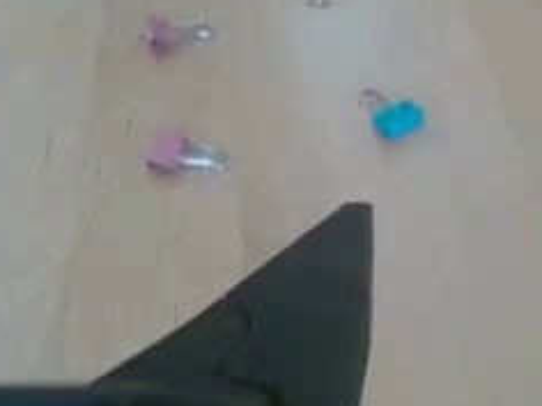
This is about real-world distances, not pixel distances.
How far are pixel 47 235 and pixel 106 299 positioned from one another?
0.030 metres

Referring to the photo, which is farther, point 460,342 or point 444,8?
point 444,8

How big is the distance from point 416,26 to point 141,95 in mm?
107

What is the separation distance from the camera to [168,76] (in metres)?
0.271

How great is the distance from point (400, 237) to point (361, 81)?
0.231 ft

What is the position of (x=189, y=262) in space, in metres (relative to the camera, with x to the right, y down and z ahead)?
(-0.021, 0.016, 0.220)

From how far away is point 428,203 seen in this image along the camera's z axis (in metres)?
0.228

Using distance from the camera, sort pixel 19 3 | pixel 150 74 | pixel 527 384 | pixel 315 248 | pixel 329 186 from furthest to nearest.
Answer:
1. pixel 19 3
2. pixel 150 74
3. pixel 329 186
4. pixel 527 384
5. pixel 315 248

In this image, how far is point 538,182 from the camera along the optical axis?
0.758 ft

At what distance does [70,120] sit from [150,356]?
203 millimetres

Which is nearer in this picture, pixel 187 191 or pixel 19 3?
pixel 187 191

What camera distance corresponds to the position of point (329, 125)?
252 millimetres

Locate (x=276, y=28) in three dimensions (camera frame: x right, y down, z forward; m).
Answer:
(0.003, -0.067, 0.287)

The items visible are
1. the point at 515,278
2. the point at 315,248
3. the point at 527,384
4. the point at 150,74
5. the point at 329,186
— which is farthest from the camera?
the point at 150,74

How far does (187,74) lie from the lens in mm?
272

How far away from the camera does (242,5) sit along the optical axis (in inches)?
11.73

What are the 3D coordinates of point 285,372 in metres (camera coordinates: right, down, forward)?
(0.002, 0.014, 0.065)

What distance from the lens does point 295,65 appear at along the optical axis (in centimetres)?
27.4

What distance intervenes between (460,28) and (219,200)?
0.401 ft

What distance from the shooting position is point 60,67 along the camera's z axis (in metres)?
0.277

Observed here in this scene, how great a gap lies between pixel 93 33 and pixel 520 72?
160mm

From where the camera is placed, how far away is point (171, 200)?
23.5 cm

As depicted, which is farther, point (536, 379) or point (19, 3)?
point (19, 3)
